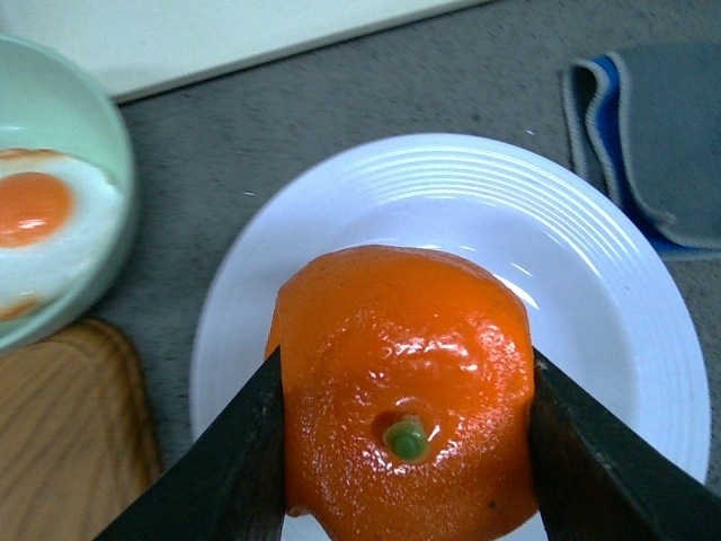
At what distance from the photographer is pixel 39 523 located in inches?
6.79

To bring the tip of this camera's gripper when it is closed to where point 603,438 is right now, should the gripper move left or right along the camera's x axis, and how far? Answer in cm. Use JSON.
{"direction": "right", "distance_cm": 2.9}

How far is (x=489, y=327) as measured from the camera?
0.276 ft

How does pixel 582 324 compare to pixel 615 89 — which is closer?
pixel 582 324

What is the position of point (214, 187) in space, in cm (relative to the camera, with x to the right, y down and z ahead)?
(-7.4, -4.6, 23.1)

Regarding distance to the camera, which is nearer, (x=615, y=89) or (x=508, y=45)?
(x=615, y=89)

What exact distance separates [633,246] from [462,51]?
155 millimetres

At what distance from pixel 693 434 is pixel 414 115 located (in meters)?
0.205

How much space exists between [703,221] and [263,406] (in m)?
0.264

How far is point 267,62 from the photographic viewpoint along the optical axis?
0.256 m

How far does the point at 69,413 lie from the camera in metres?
0.184

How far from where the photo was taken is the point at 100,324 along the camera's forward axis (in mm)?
199

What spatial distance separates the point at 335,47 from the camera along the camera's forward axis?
26.4cm

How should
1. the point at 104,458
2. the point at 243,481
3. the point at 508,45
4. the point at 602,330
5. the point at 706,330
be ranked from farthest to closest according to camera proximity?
the point at 508,45, the point at 706,330, the point at 602,330, the point at 104,458, the point at 243,481

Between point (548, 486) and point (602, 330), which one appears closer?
point (548, 486)

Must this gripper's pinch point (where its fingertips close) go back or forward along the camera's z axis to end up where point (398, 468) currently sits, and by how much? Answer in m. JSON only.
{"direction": "back", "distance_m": 0.022}

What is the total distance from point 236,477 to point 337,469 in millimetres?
22

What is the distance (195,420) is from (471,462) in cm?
12.1

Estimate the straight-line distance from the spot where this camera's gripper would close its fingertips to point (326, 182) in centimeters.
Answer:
12.0

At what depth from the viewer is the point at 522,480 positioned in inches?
3.26

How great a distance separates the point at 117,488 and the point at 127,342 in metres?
0.060

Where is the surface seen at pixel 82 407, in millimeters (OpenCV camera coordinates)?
(-115, 54, 185)

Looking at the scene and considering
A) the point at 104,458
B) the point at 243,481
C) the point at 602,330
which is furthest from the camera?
the point at 602,330

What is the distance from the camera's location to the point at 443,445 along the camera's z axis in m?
0.080

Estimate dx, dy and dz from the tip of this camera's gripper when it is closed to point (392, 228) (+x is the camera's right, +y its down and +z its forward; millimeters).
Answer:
(7, -44, 109)

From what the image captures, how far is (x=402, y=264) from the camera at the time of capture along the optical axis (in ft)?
0.299

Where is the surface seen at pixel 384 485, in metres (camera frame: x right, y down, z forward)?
(0.004, 0.037, 0.079)
